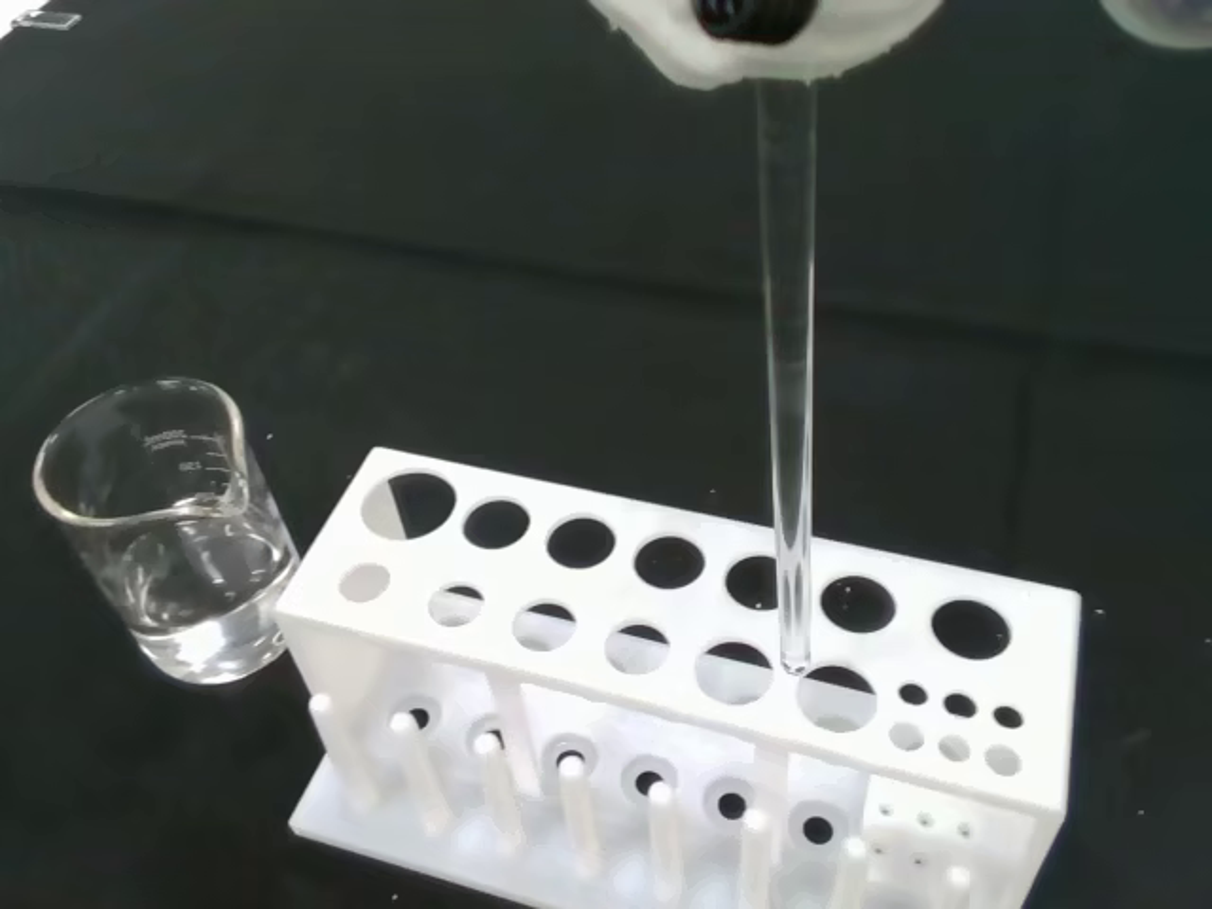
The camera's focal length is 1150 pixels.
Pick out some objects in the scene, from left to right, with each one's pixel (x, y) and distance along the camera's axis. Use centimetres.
- glass beaker: [160, 489], 44.0 cm
- white test tube rack: [527, 692], 42.2 cm

